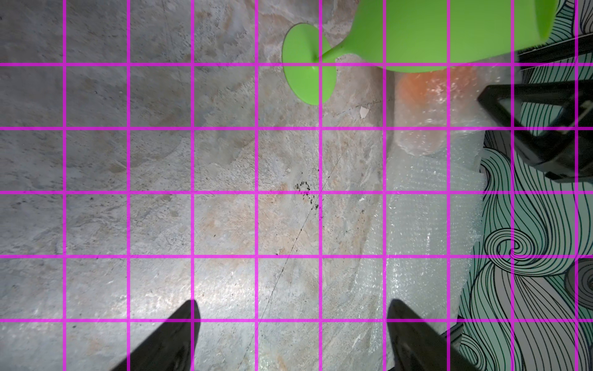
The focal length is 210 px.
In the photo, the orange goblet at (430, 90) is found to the right of the gripper.
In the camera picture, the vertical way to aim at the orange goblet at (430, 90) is up.
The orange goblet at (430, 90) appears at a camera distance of 23.8 cm.
